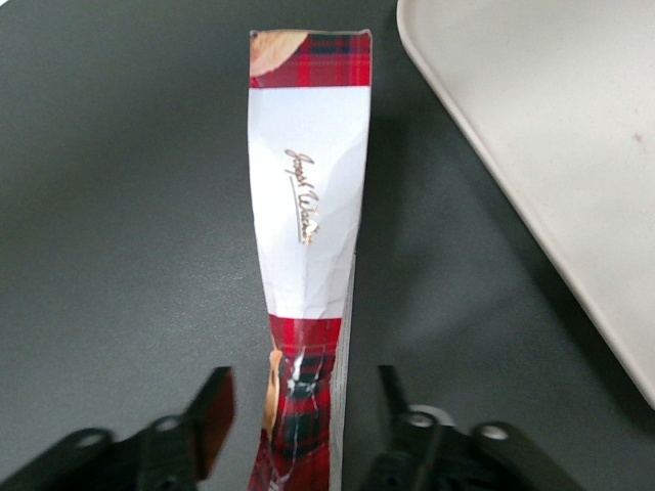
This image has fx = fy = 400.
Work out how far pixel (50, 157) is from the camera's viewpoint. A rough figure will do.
9 in
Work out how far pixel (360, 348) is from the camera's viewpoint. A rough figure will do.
8 in
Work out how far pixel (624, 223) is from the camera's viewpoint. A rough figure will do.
7 in
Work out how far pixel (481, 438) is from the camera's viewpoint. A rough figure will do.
4 in
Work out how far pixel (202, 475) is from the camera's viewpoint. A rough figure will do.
5 in
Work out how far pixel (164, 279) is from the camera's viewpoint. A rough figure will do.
9 in
